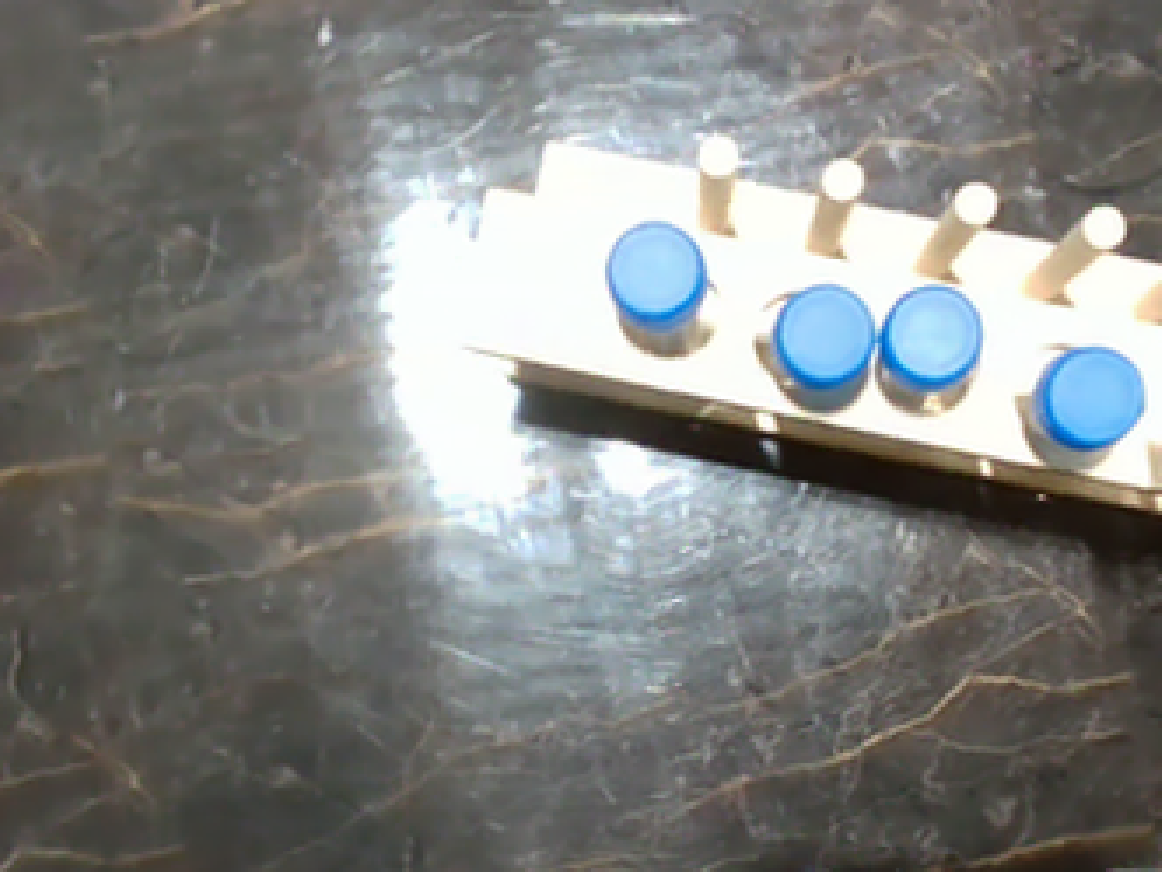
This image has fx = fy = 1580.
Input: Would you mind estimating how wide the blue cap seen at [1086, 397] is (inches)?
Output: 0.8 in.
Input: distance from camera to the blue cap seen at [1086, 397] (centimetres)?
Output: 31.5 cm.
